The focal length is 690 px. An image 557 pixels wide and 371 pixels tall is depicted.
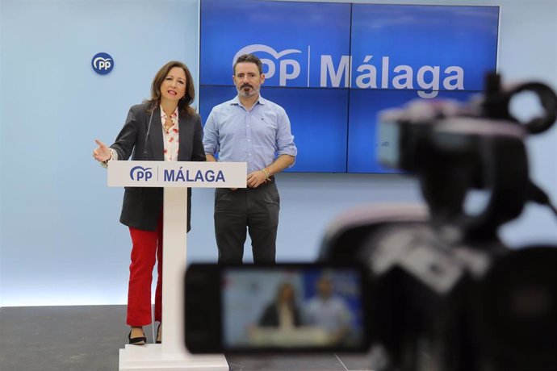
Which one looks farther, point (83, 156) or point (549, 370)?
point (83, 156)

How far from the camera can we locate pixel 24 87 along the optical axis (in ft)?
14.9

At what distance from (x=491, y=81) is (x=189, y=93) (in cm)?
299

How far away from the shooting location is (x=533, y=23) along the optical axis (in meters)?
4.78

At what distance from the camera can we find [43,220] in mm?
4633

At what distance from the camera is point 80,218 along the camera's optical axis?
463 cm

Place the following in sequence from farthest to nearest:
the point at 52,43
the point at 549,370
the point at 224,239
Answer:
the point at 52,43 → the point at 224,239 → the point at 549,370

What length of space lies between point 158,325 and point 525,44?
309 centimetres

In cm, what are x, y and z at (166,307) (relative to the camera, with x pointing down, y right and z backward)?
(57, -52, -326)

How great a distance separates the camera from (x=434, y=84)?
4.66 meters

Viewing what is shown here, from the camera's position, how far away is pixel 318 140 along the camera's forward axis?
15.1 ft

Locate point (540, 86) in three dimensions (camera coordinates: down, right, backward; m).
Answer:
(-0.08, 0.21, -0.56)

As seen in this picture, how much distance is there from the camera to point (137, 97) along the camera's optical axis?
181 inches

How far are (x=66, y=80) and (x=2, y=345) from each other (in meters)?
1.75

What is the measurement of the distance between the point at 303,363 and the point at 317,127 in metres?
1.64

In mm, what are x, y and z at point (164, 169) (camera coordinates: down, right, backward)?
(-70, -507, -3078)

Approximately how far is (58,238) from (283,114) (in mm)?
1891

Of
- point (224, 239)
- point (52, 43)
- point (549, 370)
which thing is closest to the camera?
point (549, 370)

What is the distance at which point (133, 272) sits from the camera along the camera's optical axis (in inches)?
136

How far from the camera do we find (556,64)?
4.85 meters

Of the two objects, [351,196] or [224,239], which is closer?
[224,239]

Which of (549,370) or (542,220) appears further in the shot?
(542,220)

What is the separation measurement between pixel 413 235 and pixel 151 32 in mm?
4235
